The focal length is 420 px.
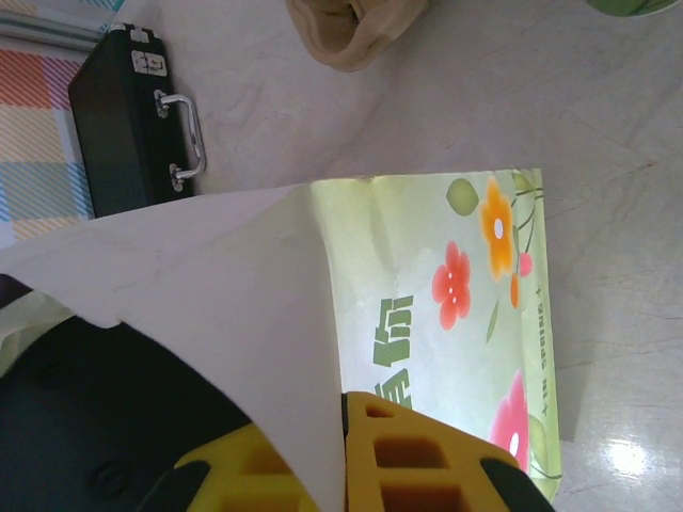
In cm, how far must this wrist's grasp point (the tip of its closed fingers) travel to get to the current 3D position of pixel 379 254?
6.3

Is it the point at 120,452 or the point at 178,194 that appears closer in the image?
the point at 120,452

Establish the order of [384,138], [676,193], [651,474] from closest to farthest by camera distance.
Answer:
[676,193] → [651,474] → [384,138]

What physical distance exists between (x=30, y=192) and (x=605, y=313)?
2.400 ft

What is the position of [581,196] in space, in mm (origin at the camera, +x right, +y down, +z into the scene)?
(157, -39, 267)

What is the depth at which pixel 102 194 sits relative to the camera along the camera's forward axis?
602 mm

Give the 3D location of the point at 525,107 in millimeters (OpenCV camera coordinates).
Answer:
(127, -101, 280)

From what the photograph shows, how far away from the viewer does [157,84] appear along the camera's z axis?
528 millimetres

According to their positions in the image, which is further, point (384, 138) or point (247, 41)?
point (247, 41)

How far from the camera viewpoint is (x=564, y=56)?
26.0 cm

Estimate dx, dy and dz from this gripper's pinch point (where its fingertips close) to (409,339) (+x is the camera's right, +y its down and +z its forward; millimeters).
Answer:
(25, -5, 60)

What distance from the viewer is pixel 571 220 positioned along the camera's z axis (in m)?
0.273

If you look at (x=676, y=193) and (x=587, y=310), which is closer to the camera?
(x=676, y=193)

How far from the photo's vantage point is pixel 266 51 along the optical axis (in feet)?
1.416

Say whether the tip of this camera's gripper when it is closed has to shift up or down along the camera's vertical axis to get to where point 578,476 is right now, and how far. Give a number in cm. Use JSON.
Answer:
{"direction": "down", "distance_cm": 12.0}

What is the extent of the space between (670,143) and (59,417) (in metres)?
0.303

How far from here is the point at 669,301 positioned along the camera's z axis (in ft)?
0.806

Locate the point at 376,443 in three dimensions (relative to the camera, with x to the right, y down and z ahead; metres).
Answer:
(0.007, 0.031, 0.069)

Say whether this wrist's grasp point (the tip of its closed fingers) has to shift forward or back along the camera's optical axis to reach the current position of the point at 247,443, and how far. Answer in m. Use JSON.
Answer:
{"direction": "back", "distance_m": 0.024}

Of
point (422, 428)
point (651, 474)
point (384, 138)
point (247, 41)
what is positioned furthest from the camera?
point (247, 41)

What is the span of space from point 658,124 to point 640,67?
34 mm

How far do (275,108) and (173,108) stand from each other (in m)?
0.186

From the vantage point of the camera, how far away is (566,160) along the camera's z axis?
0.883 feet

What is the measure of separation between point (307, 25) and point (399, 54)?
76 mm

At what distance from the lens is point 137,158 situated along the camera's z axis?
51.4cm

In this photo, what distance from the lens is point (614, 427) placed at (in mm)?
276

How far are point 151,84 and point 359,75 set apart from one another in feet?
1.001
